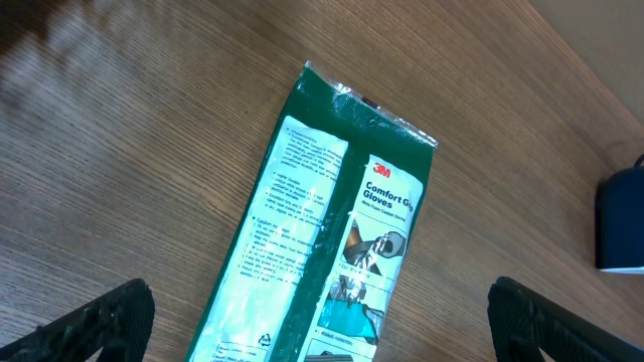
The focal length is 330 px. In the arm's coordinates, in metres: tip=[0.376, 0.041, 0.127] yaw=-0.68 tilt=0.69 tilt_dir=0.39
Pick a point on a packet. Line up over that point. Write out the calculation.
Packet: at (298, 302)
Going straight down, the gripper lands at: (248, 257)
Offset right in the picture ≈ 0.035 m
Offset up in the picture ≈ -0.031 m
Picture right, in the arm's axes = (cos(yaw), sin(yaw)) = (cos(-0.68), sin(-0.68)) = (0.778, -0.629)
Picture up, in the arm's axes = (-sin(yaw), cos(yaw)) = (0.629, 0.778)
Move = offset right · picture right + offset up · picture up = 0.035 · (0.778, -0.629) + (-0.031) · (0.629, 0.778) = (0.008, -0.046) m
New position = tip + move = (0.376, 0.041) + (0.008, -0.046) = (0.384, -0.005) m
Length of the move = √(0.008² + (-0.046)²) = 0.047 m
Lined up to begin with (within 0.02 m)? 0.047 ≥ 0.02, so no
